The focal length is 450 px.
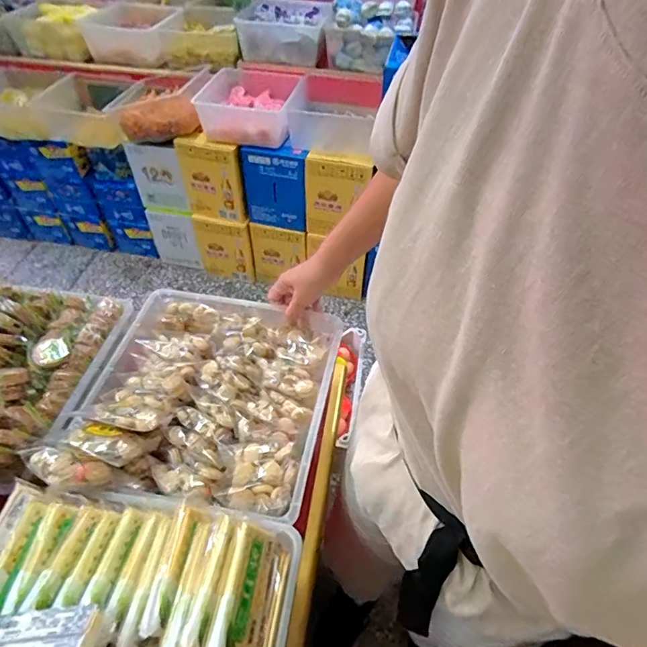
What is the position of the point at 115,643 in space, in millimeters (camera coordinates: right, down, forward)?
(-168, 259, 362)

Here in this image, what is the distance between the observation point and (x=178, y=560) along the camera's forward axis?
1.299ft

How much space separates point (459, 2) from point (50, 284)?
2.283 meters

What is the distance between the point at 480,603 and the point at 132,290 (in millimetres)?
1956

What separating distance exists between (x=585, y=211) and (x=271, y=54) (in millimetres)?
1766

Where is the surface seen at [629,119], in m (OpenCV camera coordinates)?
(0.097, -0.065, 0.141)

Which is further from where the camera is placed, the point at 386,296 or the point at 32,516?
the point at 32,516

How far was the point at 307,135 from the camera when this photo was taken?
1.558 m

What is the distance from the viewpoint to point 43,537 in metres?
0.414

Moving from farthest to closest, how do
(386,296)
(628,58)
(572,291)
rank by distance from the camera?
(386,296)
(572,291)
(628,58)

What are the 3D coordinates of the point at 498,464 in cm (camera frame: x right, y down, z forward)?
(8.5, 6.9, 21.7)

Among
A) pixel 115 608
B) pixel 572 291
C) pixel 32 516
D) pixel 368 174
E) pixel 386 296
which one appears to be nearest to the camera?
pixel 572 291

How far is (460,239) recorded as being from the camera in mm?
213

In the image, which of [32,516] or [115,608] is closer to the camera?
[115,608]

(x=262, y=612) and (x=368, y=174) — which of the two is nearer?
(x=262, y=612)

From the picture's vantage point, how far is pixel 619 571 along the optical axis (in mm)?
186

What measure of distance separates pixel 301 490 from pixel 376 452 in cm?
12.7

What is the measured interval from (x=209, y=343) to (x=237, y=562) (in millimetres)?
323

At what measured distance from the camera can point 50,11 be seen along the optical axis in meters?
1.979

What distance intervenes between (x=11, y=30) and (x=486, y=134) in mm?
2509

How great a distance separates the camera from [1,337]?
1.926 feet

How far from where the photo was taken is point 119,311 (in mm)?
650

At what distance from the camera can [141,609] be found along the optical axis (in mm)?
376
